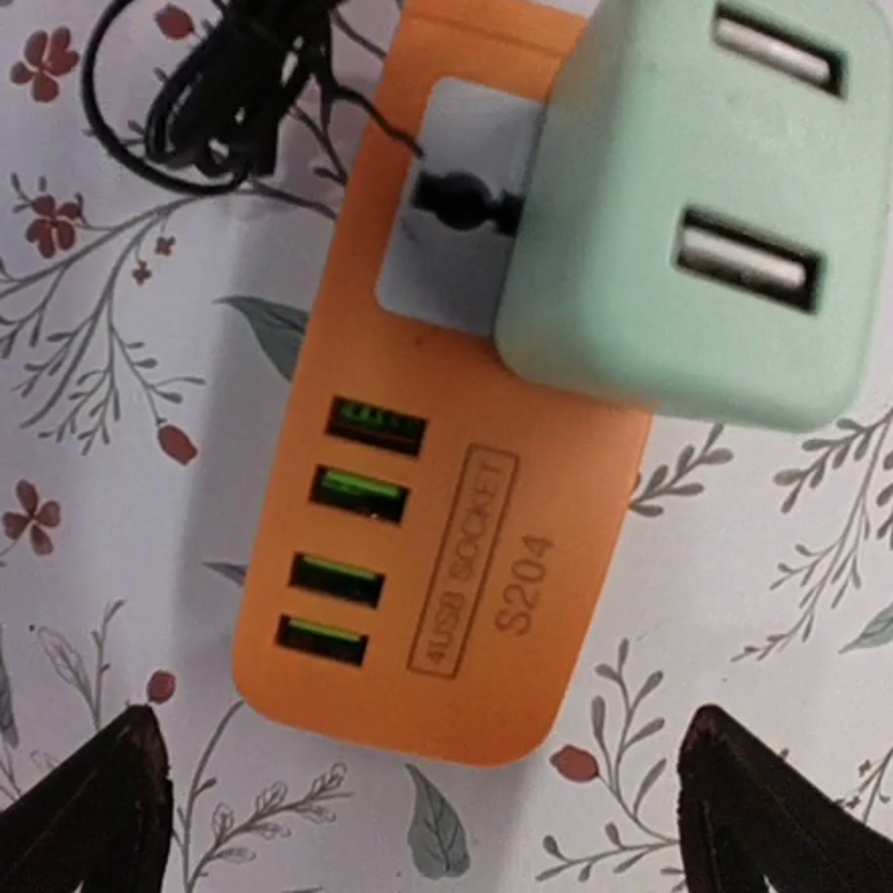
**In a horizontally flipped, selfie-style version of this photo, is the pale green USB adapter at pixel 695,274 on the left or right?**
left

**Working rightmost-first in the camera view, which should be grasped before the other, the orange power strip at pixel 442,513 or the pale green USB adapter at pixel 695,274?**
the pale green USB adapter

**If the rule is 'grab the orange power strip at pixel 442,513 unless it is farther from the camera than the pale green USB adapter at pixel 695,274', should the orange power strip at pixel 442,513 be grabbed?**
no

